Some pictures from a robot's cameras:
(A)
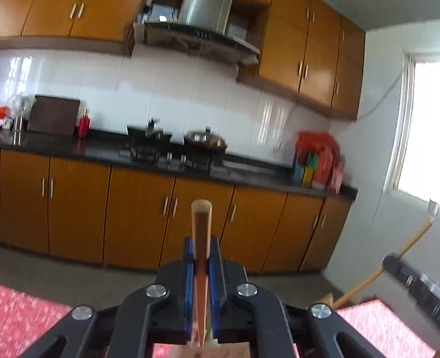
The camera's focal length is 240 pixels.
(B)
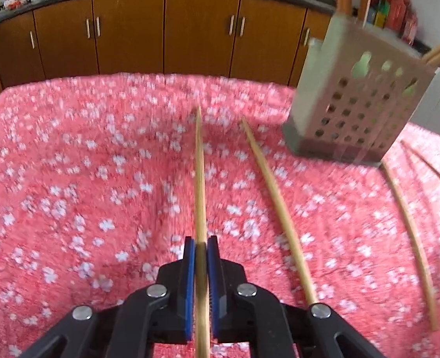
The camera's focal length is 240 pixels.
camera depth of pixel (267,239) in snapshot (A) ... 1.7 m.
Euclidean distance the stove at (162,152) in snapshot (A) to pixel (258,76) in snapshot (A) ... 0.9 m.
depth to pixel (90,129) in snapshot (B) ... 0.2 m.
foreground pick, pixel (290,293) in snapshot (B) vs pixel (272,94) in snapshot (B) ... Pixel (290,293) in snapshot (B).
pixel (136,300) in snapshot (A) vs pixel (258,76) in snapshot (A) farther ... Pixel (258,76) in snapshot (A).
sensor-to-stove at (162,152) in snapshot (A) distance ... 1.6 m.
